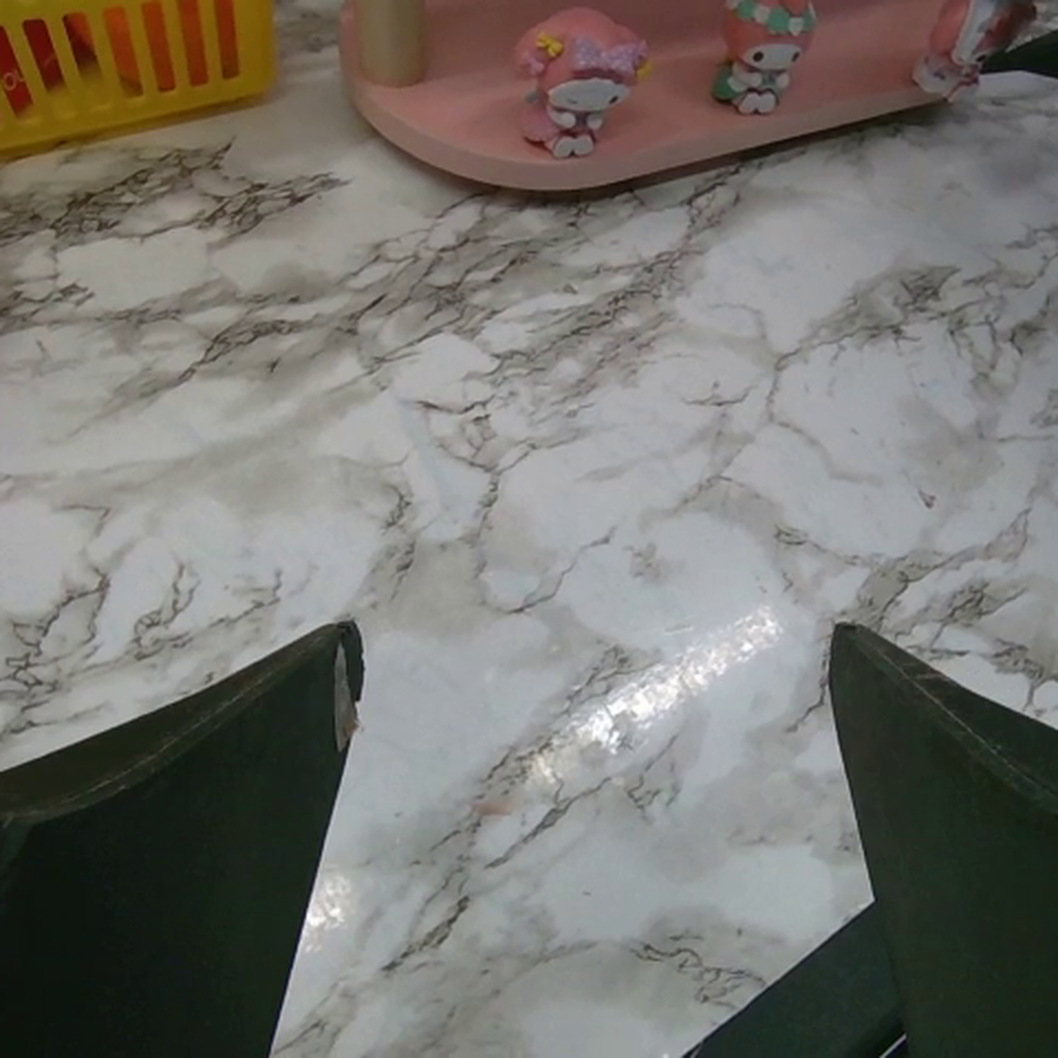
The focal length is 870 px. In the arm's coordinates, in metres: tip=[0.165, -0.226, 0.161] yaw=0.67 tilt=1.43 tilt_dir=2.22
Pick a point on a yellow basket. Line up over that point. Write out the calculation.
Yellow basket: at (82, 67)
Going straight down, the gripper lands at: (524, 840)
Offset right in the image ≈ -0.209 m
Offset up in the image ≈ 0.295 m
Image right, in the arm's axes = (cos(yaw), sin(yaw)) = (cos(0.67), sin(0.67)) = (0.784, 0.621)
Image up, in the arm's axes = (-sin(yaw), cos(yaw)) = (-0.621, 0.784)
Move = offset right × image right + offset up × image up = -0.209 × (0.784, 0.621) + 0.295 × (-0.621, 0.784) = (-0.347, 0.101) m
New position = tip + move = (0.165, -0.226) + (-0.347, 0.101) = (-0.182, -0.125) m
Length of the move = √((-0.347)² + 0.101²) = 0.361 m
Lined up before the move (within 0.02 m)? 0.361 ≥ 0.02, so no
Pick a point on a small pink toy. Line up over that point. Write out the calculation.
Small pink toy: at (583, 56)
Going straight down, the gripper lands at: (524, 840)
Offset right in the image ≈ -0.003 m
Offset up in the image ≈ 0.284 m
Image right, in the arm's axes = (cos(yaw), sin(yaw)) = (cos(0.67), sin(0.67)) = (0.784, 0.621)
Image up, in the arm's axes = (-sin(yaw), cos(yaw)) = (-0.621, 0.784)
Move = offset right × image right + offset up × image up = -0.003 × (0.784, 0.621) + 0.284 × (-0.621, 0.784) = (-0.179, 0.221) m
New position = tip + move = (0.165, -0.226) + (-0.179, 0.221) = (-0.014, -0.005) m
Length of the move = √((-0.179)² + 0.221²) = 0.284 m
Lined up before the move (within 0.02 m)? 0.284 ≥ 0.02, so no
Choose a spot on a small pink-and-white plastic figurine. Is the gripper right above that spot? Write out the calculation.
Small pink-and-white plastic figurine: at (955, 42)
Going straight down, the gripper lands at: (524, 840)
Offset right in the image ≈ 0.183 m
Offset up in the image ≈ 0.376 m
Image right, in the arm's axes = (cos(yaw), sin(yaw)) = (cos(0.67), sin(0.67)) = (0.784, 0.621)
Image up, in the arm's axes = (-sin(yaw), cos(yaw)) = (-0.621, 0.784)
Move = offset right × image right + offset up × image up = 0.183 × (0.784, 0.621) + 0.376 × (-0.621, 0.784) = (-0.090, 0.408) m
New position = tip + move = (0.165, -0.226) + (-0.090, 0.408) = (0.075, 0.182) m
Length of the move = √((-0.090)² + 0.408²) = 0.418 m
Lined up (within 0.02 m)? 0.418 ≥ 0.02, so no
